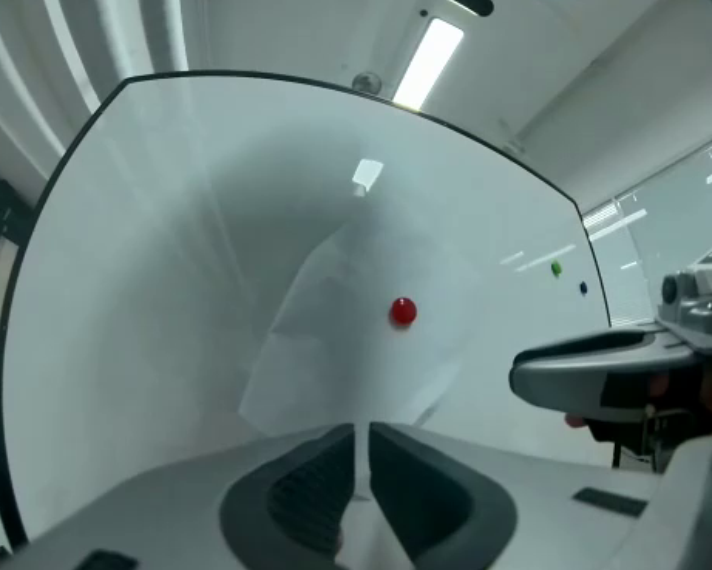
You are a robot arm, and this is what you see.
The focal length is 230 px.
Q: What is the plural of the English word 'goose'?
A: Geese
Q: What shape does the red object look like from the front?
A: Round, like a circle
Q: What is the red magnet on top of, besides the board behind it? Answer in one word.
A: Paper
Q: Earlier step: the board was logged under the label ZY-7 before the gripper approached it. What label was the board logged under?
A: ZY-7
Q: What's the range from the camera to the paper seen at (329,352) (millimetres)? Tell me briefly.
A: Maybe 212 millimeters.
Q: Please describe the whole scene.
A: A gripper with dark fingers faces a large white board with a dark frame, seen through a wide-angle lens. A sheet is held on the board, and a few small coloured pieces are stuck to it. Another gripper is visible on the right, and bright lights are on the ceiling above.
